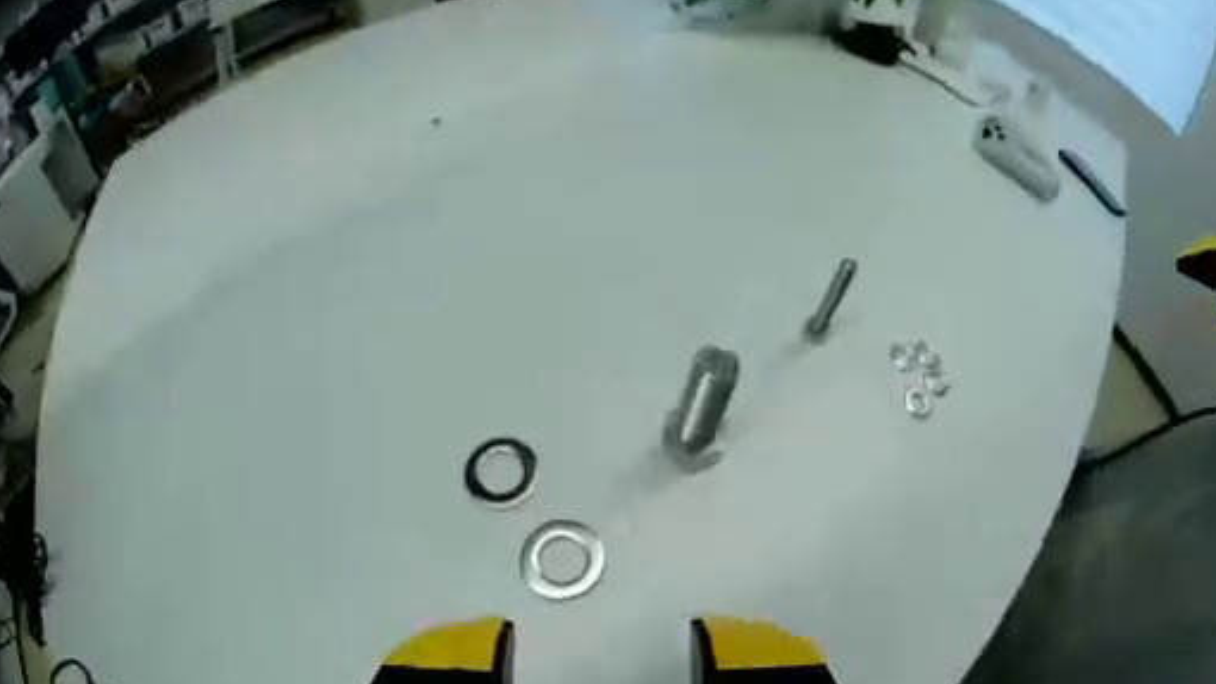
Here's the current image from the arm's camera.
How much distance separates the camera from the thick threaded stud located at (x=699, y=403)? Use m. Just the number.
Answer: 0.199
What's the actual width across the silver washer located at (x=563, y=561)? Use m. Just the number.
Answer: 0.038
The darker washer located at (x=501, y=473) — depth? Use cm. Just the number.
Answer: 24.0
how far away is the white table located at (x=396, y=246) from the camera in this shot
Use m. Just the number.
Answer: 0.328
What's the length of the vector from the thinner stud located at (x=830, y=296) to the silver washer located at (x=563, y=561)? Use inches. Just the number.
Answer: 7.6
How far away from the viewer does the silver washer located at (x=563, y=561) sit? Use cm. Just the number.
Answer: 21.7
